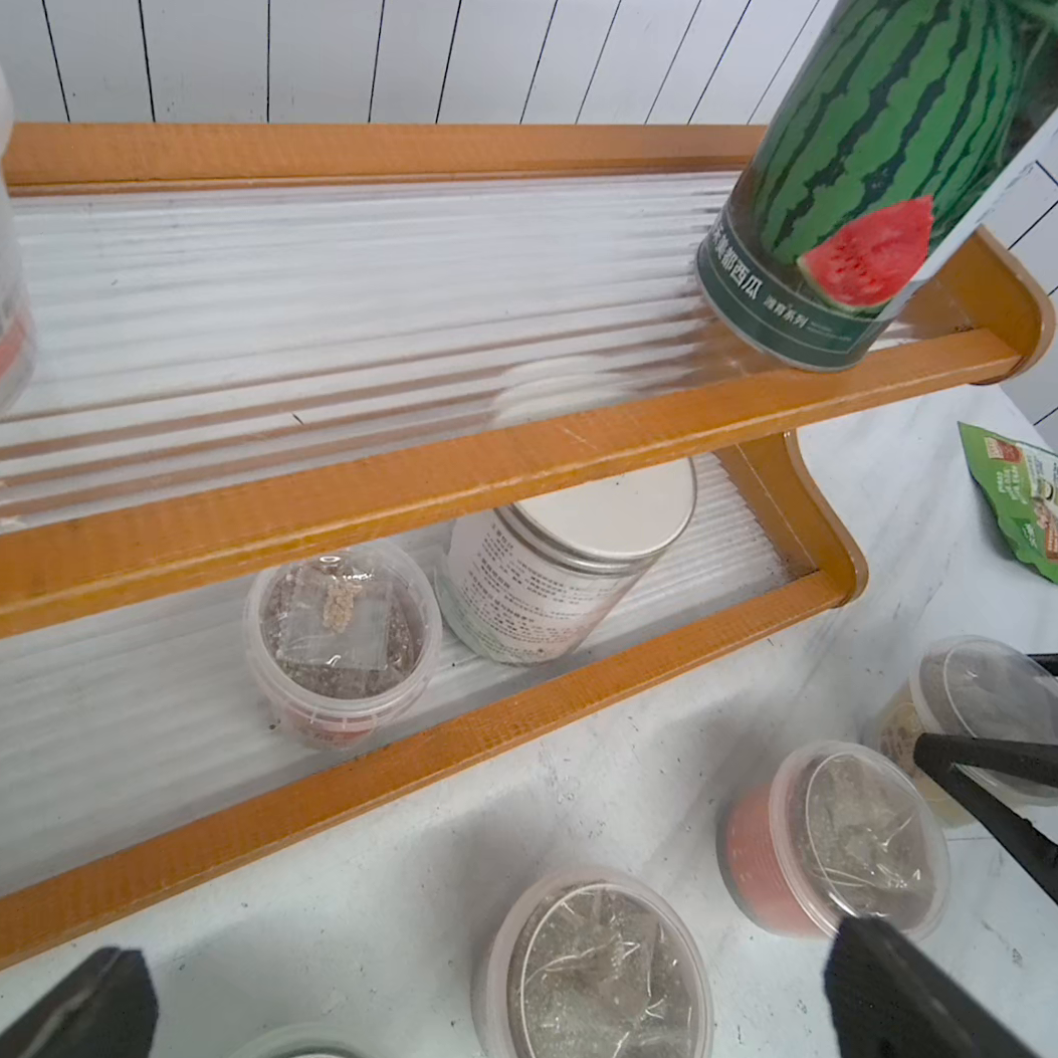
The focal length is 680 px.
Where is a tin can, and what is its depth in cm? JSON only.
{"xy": [949, 73], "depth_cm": 17.2}
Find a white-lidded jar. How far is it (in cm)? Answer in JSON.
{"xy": [548, 560], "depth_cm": 24.4}
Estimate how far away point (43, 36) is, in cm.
38.5
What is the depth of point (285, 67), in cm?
45.1
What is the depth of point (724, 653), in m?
0.354
